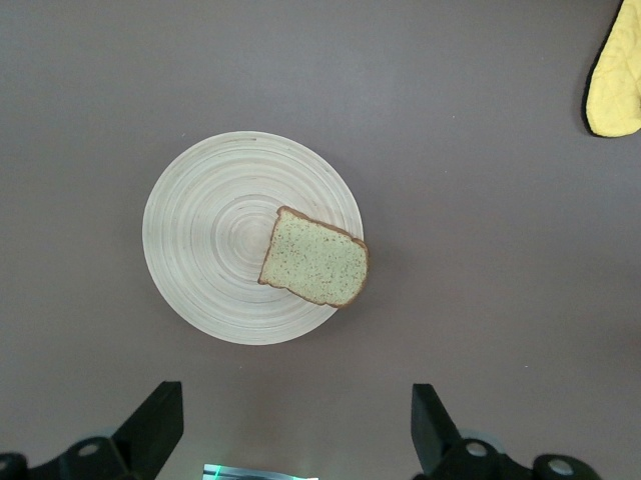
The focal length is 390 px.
Is the camera closer to pixel 304,157 than to pixel 616,278?
A. Yes
B. No
A
distance from camera to pixel 355,127?
A. 25.5 cm
B. 12.1 cm
C. 53.5 cm
D. 112.2 cm
C
Determine the distance from pixel 314,260 to pixel 57,194.
A. 21.4 cm
B. 37.8 cm
C. 12.1 cm
D. 6.8 cm
B
Judge whether pixel 497,25 lies more than 37 cm away from the camera.
A. No
B. Yes
B
